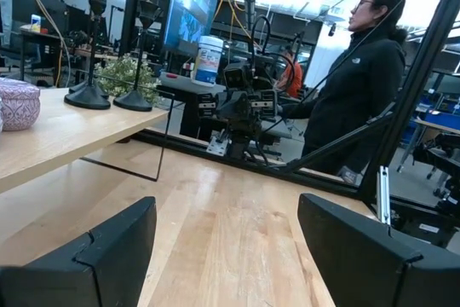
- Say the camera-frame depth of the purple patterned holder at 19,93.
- 247 mm.
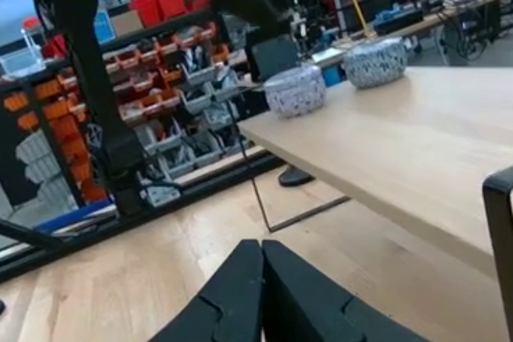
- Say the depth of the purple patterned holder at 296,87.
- 457 mm.
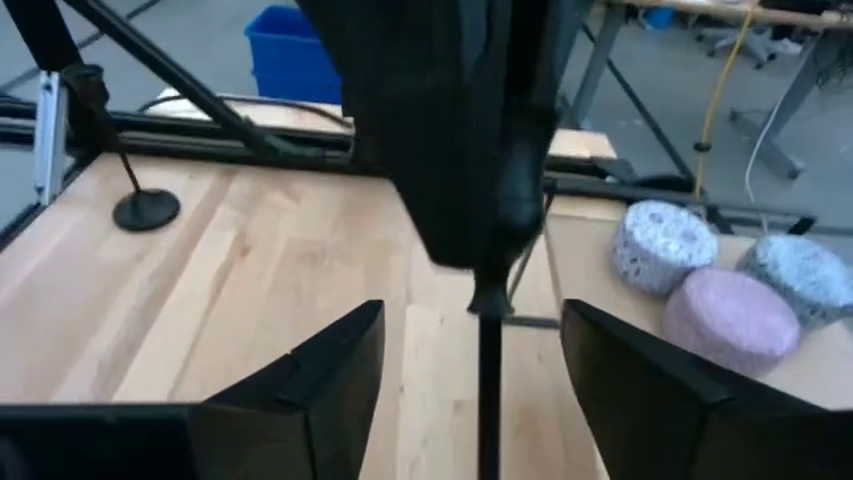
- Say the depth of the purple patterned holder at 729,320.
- 231 mm.
